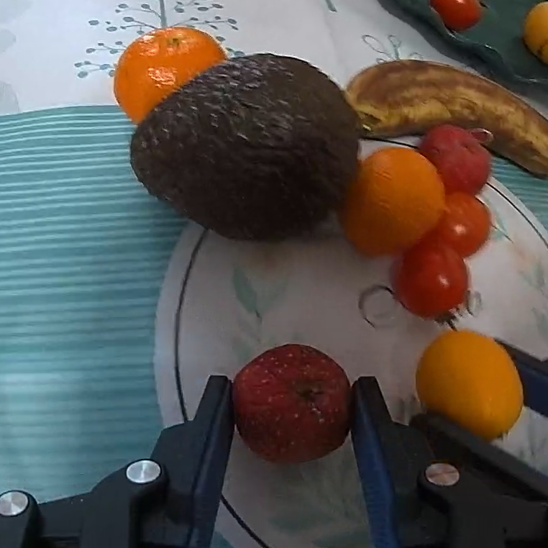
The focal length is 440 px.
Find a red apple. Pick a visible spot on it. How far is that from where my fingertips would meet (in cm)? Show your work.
Where the fingertips would meet: pixel (284, 393), depth ≈ 13.1 cm
Red apple: pixel (293, 393), depth ≈ 10.7 cm
Ahead = object depth - fingertip depth = 10.7 - 13.1 = -2.4 cm
Right of the fingertips ≈ 0.2 cm
Down from the fingertips ≈ -0.6 cm
Total distance = sqrt(ahead^2 + right^2 + down^2) = sqrt((-2.4)^2 + 0.2^2 + (-0.6)^2) = 2.5 cm
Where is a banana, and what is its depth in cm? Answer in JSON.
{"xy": [397, 98], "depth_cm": 17.5}
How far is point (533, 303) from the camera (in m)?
0.184
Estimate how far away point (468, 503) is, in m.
0.067
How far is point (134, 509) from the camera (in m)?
0.068
